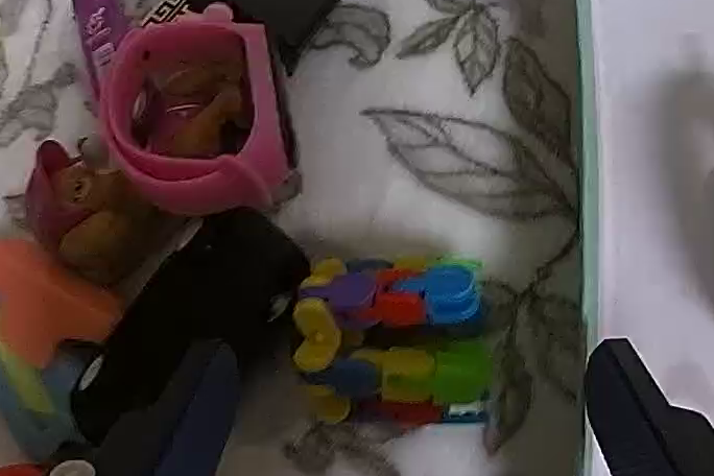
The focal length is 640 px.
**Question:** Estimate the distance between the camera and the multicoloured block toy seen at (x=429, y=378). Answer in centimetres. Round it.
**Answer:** 13

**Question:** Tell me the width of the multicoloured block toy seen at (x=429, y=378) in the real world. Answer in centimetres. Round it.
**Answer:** 4

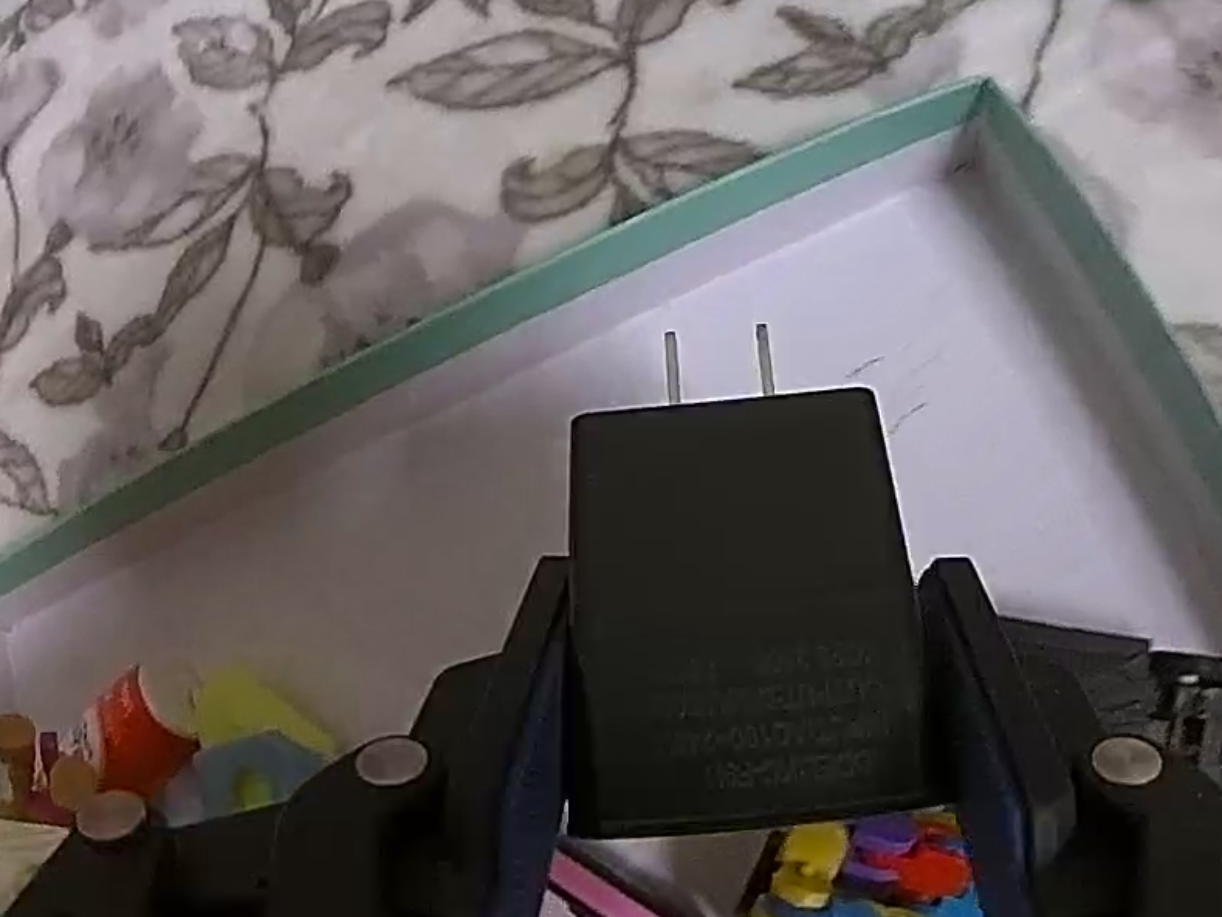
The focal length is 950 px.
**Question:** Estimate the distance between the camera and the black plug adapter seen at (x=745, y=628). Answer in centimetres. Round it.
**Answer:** 10

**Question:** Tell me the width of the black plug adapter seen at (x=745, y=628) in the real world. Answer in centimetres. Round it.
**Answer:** 4

